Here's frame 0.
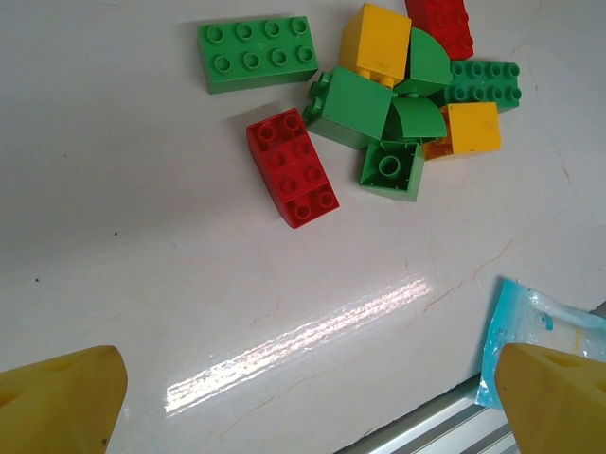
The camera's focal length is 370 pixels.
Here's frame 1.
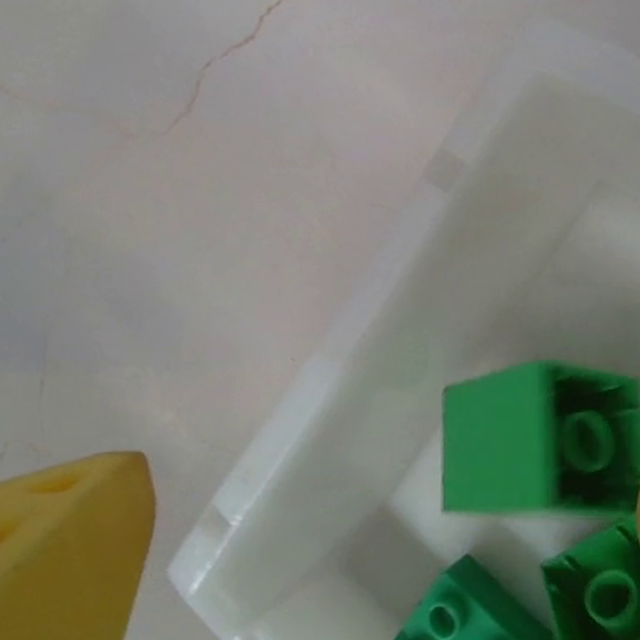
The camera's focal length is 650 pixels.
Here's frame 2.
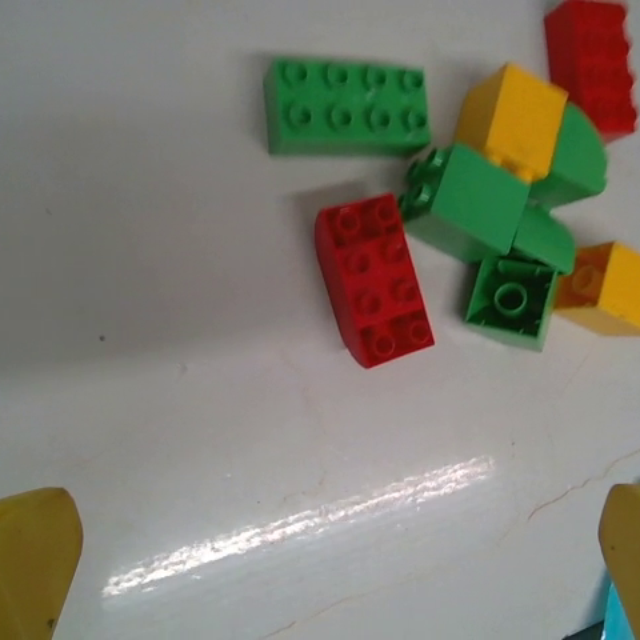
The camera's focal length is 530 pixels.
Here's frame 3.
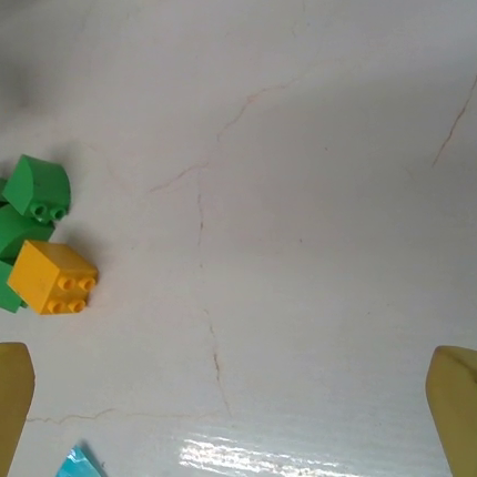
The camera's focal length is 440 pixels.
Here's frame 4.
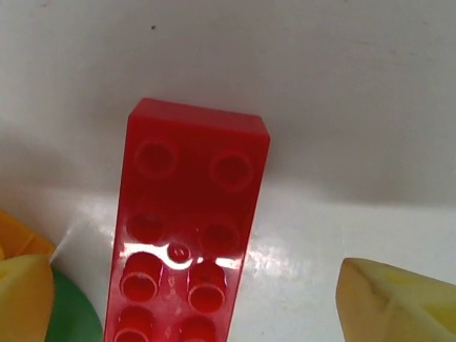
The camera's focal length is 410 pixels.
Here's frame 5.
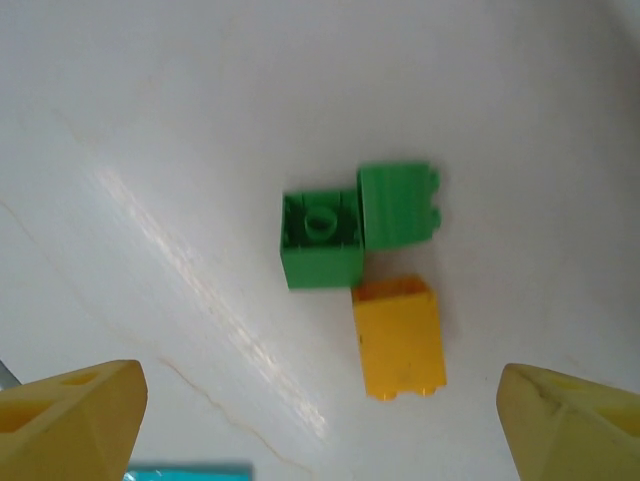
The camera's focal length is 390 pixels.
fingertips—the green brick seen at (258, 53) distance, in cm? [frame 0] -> 17.4
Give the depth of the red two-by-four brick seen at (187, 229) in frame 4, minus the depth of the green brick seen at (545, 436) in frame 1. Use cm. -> -5.2
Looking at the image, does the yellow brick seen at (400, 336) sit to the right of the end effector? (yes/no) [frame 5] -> Yes
